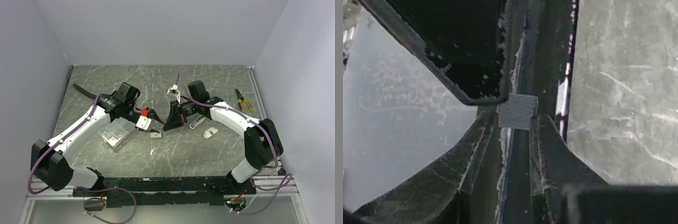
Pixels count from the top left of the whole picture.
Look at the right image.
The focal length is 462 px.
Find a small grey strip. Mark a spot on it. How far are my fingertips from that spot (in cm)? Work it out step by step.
Where the fingertips would meet: at (516, 123), depth ≈ 14.9 cm
Small grey strip: at (517, 112), depth ≈ 15.2 cm
Ahead = object depth - fingertip depth = 15.2 - 14.9 = 0.3 cm
Right of the fingertips ≈ 0.0 cm
Down from the fingertips ≈ -0.3 cm
Distance = sqrt(ahead^2 + right^2 + down^2) = sqrt(0.3^2 + 0.0^2 + (-0.3)^2) = 0.4 cm
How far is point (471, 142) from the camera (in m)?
0.112
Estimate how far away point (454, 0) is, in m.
0.111
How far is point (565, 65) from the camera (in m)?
0.417
